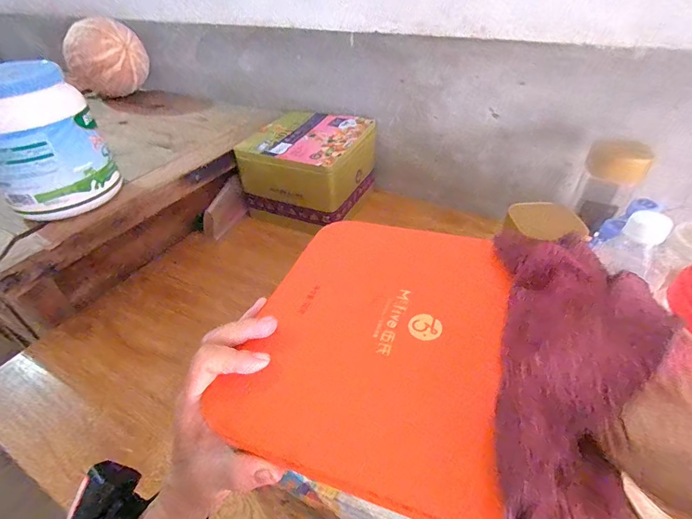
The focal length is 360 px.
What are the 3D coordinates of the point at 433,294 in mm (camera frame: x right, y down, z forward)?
(71, 28, 293)

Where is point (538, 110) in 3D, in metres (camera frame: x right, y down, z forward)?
(0.297, -0.230, 0.555)

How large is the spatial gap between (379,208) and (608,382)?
24.34 inches

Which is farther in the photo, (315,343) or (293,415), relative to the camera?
(315,343)

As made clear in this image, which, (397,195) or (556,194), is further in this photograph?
(397,195)

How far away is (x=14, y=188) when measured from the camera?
43.6cm

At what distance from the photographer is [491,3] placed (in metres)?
0.518

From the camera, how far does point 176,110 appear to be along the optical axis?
2.661 ft

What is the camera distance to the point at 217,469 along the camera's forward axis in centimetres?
22.2

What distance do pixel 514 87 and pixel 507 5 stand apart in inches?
4.30

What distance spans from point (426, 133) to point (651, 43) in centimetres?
31.8

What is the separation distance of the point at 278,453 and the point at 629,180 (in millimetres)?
518

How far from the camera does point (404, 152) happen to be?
0.697 meters

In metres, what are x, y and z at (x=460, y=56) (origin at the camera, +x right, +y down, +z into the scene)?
(0.180, -0.319, 0.566)

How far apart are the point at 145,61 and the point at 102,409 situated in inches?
31.23

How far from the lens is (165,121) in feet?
2.478

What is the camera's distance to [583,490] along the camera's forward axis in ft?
0.560

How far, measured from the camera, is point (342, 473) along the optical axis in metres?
0.199

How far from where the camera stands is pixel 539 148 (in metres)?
0.587

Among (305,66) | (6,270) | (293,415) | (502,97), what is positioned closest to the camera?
(293,415)

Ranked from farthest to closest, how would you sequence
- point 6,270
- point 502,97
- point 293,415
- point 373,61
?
point 373,61 → point 502,97 → point 6,270 → point 293,415

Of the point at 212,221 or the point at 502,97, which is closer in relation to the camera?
the point at 502,97

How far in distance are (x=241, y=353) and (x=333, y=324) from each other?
0.070 metres
